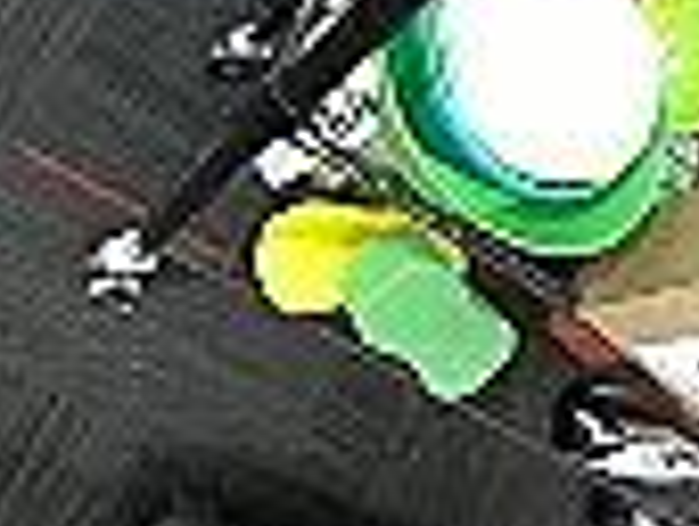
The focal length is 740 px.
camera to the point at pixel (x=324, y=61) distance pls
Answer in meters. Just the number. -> 0.366
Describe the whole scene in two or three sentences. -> The blurry photo looks down at a dark grey floor with a thin reddish line across it. A yellow shape and a green shape overlap near the middle, with a round white object with a green and blue rim above them. A black bar with shiny ends is at the upper left, and a tan, box-like object is at the right edge.
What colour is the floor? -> Dark grey
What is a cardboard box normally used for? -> It is normally used for storing or carrying things.
